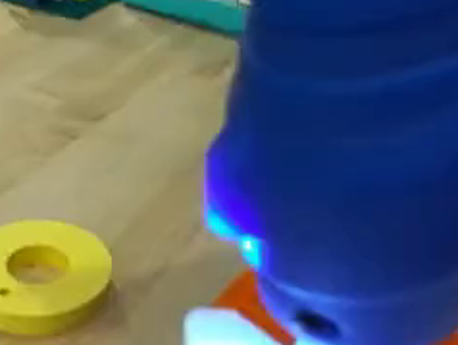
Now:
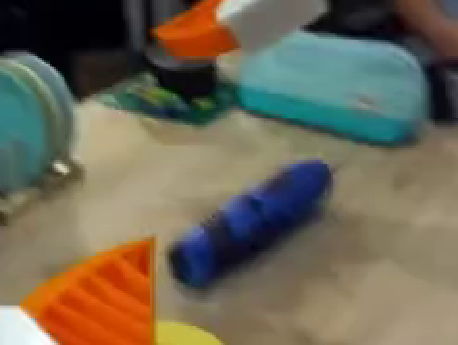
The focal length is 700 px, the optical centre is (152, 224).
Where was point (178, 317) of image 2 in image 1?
[58, 216]
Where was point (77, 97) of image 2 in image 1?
out of view
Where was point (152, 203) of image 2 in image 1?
[26, 99]
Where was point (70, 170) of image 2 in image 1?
out of view
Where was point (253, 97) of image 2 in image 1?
out of view
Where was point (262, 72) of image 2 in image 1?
out of view
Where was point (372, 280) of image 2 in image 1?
hidden
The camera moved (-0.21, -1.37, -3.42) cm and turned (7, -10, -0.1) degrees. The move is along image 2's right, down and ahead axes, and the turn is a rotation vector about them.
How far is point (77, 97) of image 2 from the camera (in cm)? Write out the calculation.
Same point in image 1: out of view, so can't triangulate
Estimated depth ≈ 256.3 cm
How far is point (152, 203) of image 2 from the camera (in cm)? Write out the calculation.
Same point in image 1: (26, 99)
Lens distortion: small
Corrected for the turn = (26, 99) rotated by (-7, 10, 0.1) degrees = (151, 187)
Parallax in y = 187 - 203 = -16 px
Pixels from centre = 187 - 224 = -37 px
Depth = (focal length * move down - pixels from centre * move ahead) / parallax = (700 * (-1.37) - (-37) * (-3.42)) / (-16) = (-959 - 126.54) / (-16) = -1085.54 / (-16) = 67.8 cm
